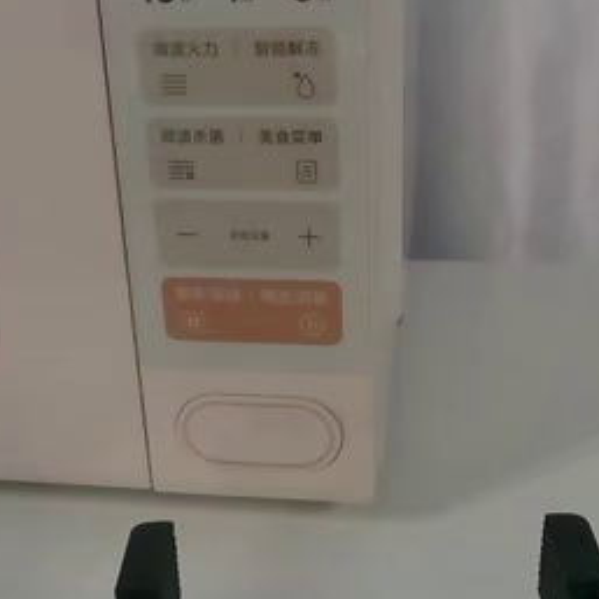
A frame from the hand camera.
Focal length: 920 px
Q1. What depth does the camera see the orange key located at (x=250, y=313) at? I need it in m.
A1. 0.297 m.

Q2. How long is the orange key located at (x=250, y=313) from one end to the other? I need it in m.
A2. 0.058 m.

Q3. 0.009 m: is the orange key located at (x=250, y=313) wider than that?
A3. Yes.

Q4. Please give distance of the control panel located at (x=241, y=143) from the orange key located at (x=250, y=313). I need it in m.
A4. 0.057 m.

